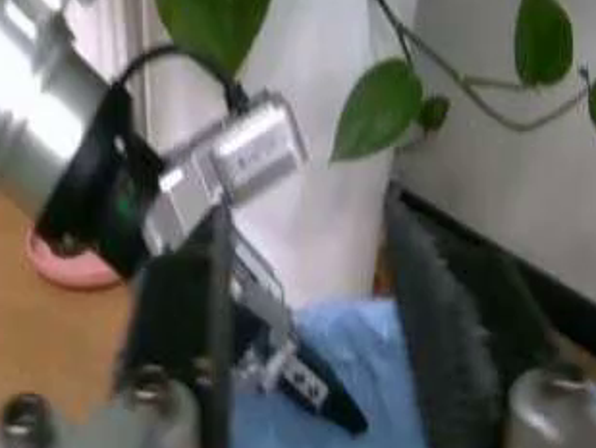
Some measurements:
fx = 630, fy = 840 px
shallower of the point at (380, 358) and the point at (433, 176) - the point at (380, 358)
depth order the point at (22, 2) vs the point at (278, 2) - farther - the point at (278, 2)
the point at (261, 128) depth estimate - 303 mm
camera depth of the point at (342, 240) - 799 mm
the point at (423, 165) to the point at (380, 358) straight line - 820 mm
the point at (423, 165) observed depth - 1153 mm
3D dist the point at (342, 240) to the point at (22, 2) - 564 mm
